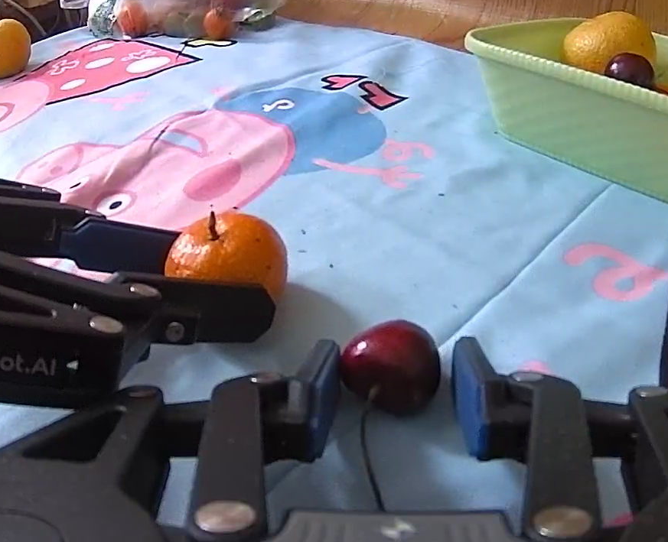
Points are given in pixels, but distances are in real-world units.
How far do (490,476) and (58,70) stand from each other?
533 millimetres

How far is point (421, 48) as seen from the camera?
444 millimetres

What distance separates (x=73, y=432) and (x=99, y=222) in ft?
0.39

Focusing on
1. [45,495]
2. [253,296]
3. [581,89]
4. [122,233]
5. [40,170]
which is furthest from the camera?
[40,170]

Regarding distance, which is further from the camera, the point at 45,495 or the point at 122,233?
the point at 122,233

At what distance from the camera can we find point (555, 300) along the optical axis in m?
0.19

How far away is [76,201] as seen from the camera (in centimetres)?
26.6

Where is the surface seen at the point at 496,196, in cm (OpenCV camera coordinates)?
(7.2, -3.3, 24.6)

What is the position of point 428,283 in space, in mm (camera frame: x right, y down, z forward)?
(34, 5, 203)

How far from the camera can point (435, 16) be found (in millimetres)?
491

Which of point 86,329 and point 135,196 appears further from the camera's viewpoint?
point 135,196

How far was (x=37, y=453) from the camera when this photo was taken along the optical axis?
0.07 metres

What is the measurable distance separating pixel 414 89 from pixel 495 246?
190mm

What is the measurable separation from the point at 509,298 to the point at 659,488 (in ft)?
0.44

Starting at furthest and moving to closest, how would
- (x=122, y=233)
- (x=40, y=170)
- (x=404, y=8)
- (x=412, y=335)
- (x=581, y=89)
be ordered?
1. (x=404, y=8)
2. (x=40, y=170)
3. (x=581, y=89)
4. (x=122, y=233)
5. (x=412, y=335)

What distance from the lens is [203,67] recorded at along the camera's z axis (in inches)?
17.40

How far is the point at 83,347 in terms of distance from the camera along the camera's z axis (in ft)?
0.36

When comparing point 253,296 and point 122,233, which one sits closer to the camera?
point 253,296

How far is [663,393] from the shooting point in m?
0.08

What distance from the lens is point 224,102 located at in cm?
36.4

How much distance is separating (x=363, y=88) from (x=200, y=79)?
13.5 centimetres

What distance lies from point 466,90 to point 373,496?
0.987 feet

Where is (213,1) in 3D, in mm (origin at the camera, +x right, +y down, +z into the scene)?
(-126, -265, 515)
